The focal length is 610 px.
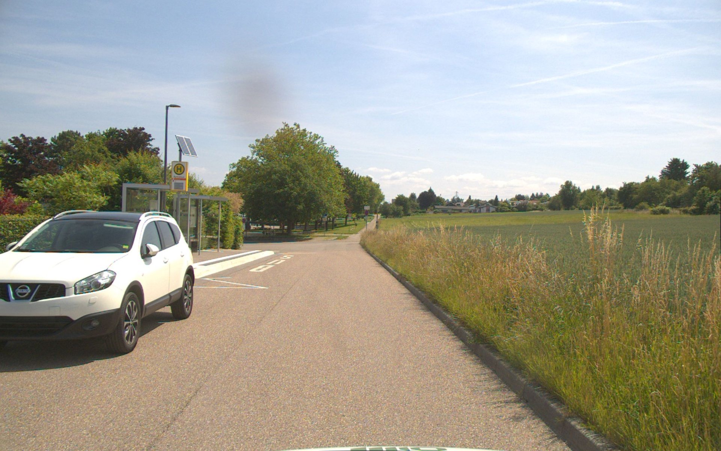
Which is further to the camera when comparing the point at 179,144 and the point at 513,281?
the point at 179,144

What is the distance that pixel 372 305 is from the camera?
1194cm

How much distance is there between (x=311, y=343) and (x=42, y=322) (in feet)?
10.4

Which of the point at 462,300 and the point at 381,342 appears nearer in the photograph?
the point at 381,342

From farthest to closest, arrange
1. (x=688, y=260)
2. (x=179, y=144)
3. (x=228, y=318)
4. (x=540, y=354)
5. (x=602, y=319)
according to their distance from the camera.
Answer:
(x=179, y=144)
(x=228, y=318)
(x=688, y=260)
(x=540, y=354)
(x=602, y=319)

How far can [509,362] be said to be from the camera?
6.36 m

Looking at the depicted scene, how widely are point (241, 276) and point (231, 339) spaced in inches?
432

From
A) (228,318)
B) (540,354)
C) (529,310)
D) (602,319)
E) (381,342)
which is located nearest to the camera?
(602,319)

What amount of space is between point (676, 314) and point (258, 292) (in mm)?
11032

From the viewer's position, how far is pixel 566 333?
5746mm

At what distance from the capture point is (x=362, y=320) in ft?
32.1

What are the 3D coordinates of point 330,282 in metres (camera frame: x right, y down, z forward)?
(-1.00, 1.61, 16.85)

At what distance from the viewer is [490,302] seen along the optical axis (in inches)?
292

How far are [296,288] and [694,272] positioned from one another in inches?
389

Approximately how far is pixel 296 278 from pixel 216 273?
10.5 ft

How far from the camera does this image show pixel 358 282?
1718 centimetres

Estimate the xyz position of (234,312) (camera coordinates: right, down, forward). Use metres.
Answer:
(-2.33, 1.52, 10.71)

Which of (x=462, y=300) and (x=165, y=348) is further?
(x=462, y=300)

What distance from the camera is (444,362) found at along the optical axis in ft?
22.4

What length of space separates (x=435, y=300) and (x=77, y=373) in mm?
6759

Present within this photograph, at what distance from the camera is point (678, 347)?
393 cm

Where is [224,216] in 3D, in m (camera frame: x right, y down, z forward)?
(-8.57, -0.31, 36.68)

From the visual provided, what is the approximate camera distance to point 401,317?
1036 cm
